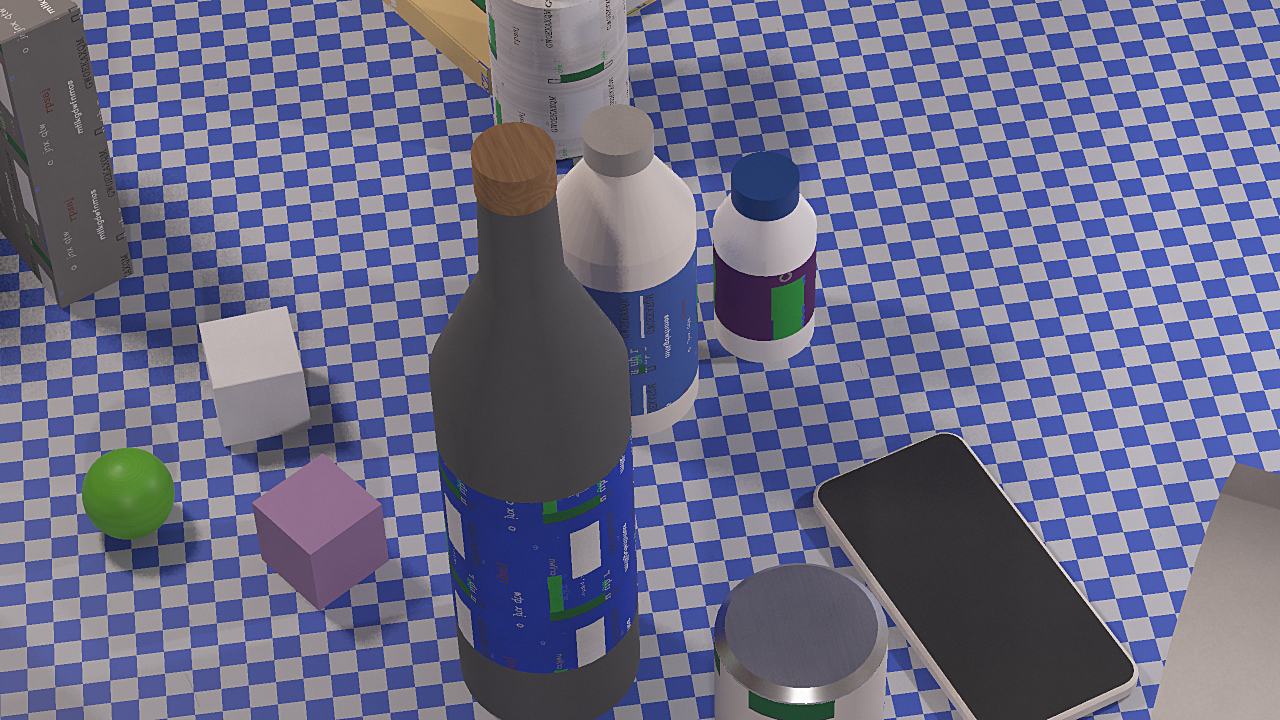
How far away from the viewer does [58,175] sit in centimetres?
148.3

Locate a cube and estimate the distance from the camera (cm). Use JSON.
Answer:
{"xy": [255, 376], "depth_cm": 145.7}

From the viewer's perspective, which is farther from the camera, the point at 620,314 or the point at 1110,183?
the point at 1110,183

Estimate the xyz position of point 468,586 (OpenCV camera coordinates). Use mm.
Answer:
(-68, 90, 1326)

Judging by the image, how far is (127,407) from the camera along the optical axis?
4.921 feet

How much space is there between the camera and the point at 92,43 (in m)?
1.658

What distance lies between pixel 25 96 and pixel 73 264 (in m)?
0.110

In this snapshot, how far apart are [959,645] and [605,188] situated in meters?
0.241

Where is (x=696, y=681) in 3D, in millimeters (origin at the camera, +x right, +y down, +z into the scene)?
(24, 134, 1393)

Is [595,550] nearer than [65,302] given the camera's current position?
Yes

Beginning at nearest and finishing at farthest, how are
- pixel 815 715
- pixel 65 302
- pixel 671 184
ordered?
pixel 815 715, pixel 671 184, pixel 65 302

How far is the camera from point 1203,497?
145.2cm

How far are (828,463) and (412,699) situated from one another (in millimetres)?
217

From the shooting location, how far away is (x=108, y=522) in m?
1.427

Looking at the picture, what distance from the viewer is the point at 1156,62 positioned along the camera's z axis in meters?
1.631

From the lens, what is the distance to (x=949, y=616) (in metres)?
1.402

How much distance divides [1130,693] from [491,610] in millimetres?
271

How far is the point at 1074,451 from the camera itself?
4.824ft
